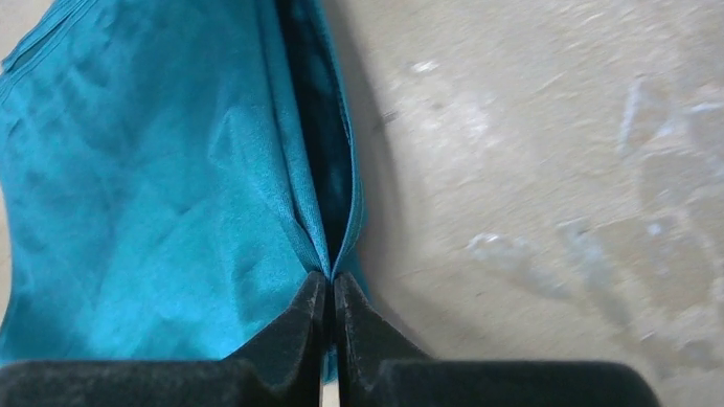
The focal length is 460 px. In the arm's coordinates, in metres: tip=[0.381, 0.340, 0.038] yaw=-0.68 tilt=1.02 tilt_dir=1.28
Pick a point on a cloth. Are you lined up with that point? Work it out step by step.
Cloth: at (164, 116)
Where the gripper would land if it went straight down: (360, 275)
Offset right in the image ≈ -0.103 m
Offset up in the image ≈ 0.072 m
Image right, in the arm's axes = (cos(yaw), sin(yaw)) = (cos(-0.68), sin(-0.68)) = (0.778, -0.629)
Image up, in the arm's axes = (-sin(yaw), cos(yaw)) = (0.629, 0.778)
Move = offset right × image right + offset up × image up = -0.103 × (0.778, -0.629) + 0.072 × (0.629, 0.778) = (-0.035, 0.121) m
Goal = tip + move = (0.381, 0.340) + (-0.035, 0.121) = (0.346, 0.461) m
Length of the move = √((-0.035)² + 0.121²) = 0.126 m
Lined up (within 0.02 m)? 0.126 ≥ 0.02, so no
